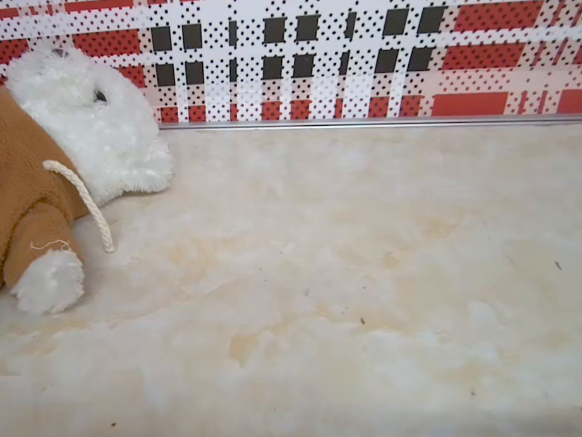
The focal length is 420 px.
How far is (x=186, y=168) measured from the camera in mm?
360

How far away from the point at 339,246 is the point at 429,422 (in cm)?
11.6

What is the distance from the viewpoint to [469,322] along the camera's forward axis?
0.265 meters

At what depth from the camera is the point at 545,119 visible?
0.472 m

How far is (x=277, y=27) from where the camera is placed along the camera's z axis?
0.426 metres

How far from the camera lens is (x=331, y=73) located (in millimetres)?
460

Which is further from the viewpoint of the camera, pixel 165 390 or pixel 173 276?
pixel 173 276

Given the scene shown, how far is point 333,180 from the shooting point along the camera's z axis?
1.182 ft

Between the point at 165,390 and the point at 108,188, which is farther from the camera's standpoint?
the point at 108,188

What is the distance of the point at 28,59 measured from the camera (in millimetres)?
254

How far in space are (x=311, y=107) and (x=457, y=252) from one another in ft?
0.755

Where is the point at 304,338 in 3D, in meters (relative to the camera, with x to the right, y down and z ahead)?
(0.006, 0.063, 0.243)

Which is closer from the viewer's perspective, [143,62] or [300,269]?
[300,269]

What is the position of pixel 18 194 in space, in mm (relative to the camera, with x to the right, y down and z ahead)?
(-158, -14, 221)

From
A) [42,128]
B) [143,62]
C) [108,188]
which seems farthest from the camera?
[143,62]

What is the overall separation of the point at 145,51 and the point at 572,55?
39.6cm

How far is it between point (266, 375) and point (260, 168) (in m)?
0.185

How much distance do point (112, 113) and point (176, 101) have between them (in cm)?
17.1

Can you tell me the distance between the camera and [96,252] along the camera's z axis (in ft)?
0.901

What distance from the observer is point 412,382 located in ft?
0.759

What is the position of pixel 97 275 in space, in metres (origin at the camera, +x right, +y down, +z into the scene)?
(-0.127, 0.035, 0.259)

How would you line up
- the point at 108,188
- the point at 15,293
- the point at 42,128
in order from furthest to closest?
the point at 108,188
the point at 42,128
the point at 15,293

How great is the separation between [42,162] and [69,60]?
0.072m
